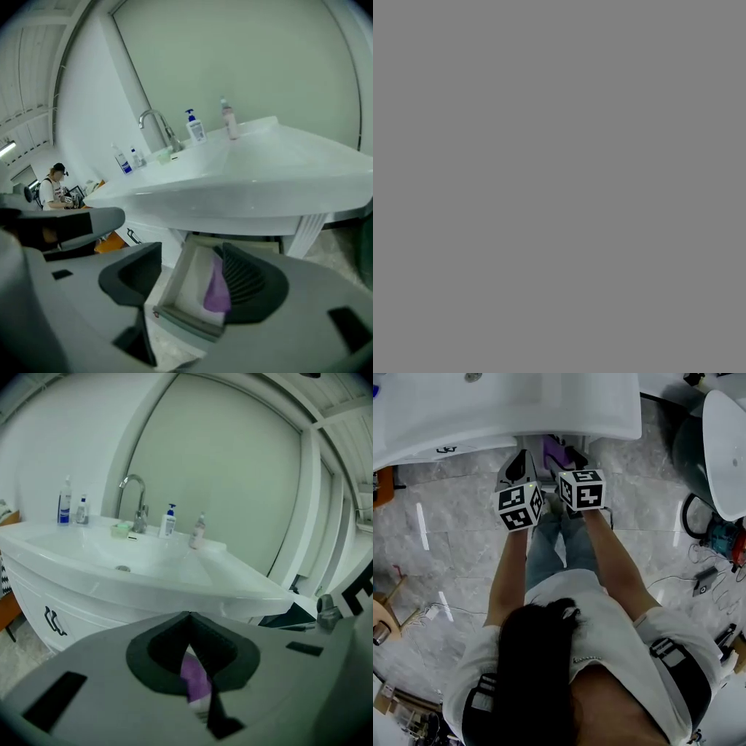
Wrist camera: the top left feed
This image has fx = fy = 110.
The distance between the camera and the spot at [186, 108] comes out to 64.1cm.
The distance between the lens and the white sink near [262, 178] is 8.5cm.
Along the optical axis, the spot at [102, 137] is offset behind the spot at [191, 255] by 57.1cm.
The segment joining the spot at [102, 137] and the white sink near [262, 178] has a length of 126.5cm.
